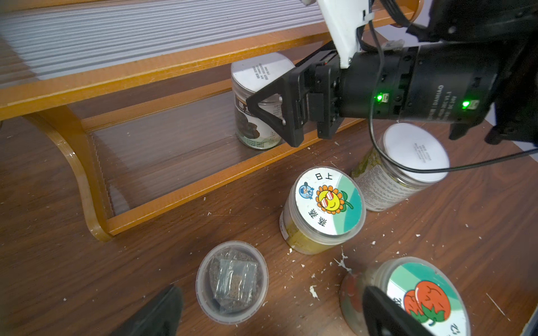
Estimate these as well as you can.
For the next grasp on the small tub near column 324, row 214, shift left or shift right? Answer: right
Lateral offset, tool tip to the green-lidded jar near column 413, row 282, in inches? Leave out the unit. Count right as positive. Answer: 5.4
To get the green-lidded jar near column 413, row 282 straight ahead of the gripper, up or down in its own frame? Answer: down
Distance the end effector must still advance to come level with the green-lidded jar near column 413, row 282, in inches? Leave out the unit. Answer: 2.2
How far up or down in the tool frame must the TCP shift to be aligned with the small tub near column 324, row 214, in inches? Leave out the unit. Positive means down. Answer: 1.2
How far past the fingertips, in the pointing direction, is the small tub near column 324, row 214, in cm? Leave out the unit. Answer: 10.2
